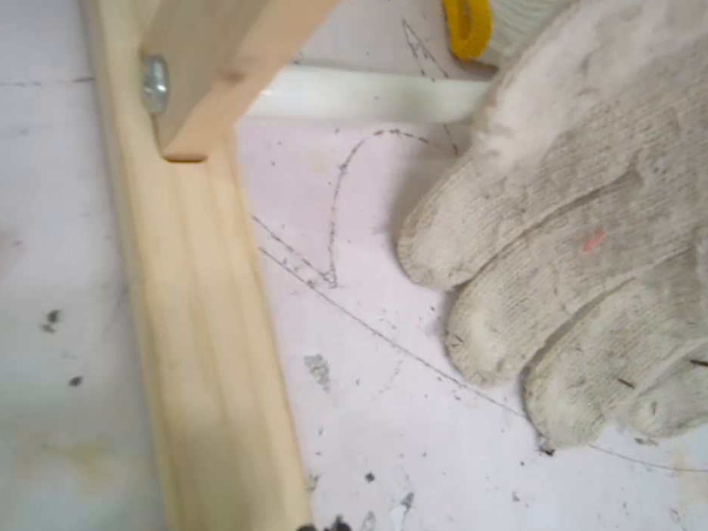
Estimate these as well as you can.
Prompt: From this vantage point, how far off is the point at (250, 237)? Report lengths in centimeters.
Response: The point at (250, 237) sits about 12.5 centimeters away.

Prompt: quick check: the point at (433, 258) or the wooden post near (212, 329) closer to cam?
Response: The wooden post near (212, 329) is in front.

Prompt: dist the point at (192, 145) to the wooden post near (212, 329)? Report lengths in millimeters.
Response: The distance is about 39 millimeters.

